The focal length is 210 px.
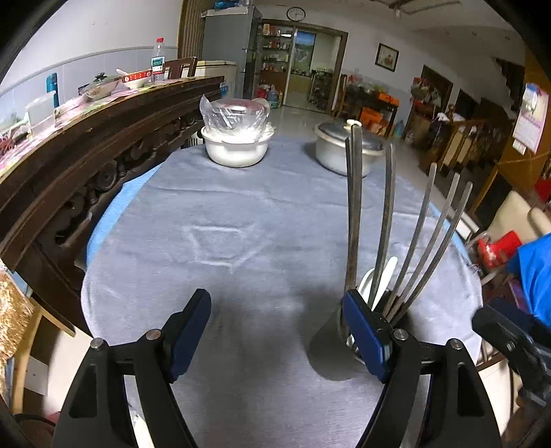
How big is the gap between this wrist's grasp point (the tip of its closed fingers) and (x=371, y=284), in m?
0.087

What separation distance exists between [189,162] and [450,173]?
10.693 ft

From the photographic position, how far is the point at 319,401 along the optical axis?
178mm

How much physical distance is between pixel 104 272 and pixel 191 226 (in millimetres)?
168

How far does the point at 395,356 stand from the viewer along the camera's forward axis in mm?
60

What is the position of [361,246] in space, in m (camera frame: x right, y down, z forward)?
(0.155, 0.017, 0.357)

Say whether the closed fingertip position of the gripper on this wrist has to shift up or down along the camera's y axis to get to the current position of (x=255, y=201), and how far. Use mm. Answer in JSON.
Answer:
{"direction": "up", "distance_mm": 103}

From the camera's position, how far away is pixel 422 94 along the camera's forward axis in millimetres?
3030

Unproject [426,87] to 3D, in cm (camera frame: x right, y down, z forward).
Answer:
(337.4, -331.9, 287.5)

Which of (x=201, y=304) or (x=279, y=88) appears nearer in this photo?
(x=201, y=304)

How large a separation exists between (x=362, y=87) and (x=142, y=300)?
434.7 cm

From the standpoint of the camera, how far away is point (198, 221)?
347 mm

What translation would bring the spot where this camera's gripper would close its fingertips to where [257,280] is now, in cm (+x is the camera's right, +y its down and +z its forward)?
(-2.4, 2.5, 15.5)

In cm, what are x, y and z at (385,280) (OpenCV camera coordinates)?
(9.7, 3.9, 16.6)

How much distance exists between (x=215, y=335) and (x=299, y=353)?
0.101 meters

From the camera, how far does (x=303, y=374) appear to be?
7.95 inches

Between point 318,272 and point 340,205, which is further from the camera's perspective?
point 340,205

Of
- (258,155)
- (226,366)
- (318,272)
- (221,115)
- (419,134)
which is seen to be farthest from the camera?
(419,134)

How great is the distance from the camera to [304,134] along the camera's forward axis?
2706 mm

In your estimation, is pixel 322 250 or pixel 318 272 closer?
pixel 318 272

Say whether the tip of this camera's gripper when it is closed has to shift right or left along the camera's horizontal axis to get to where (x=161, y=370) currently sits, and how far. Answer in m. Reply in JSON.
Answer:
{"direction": "left", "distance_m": 0.038}

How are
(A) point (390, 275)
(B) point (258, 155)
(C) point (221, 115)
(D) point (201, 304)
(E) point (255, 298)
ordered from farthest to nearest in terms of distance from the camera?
1. (B) point (258, 155)
2. (C) point (221, 115)
3. (E) point (255, 298)
4. (A) point (390, 275)
5. (D) point (201, 304)

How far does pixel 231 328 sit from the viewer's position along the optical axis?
0.231m

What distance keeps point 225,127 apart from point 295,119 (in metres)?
3.408

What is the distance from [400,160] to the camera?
104.67 inches

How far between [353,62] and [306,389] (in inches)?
194.12

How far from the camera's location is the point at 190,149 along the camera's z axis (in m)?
0.541
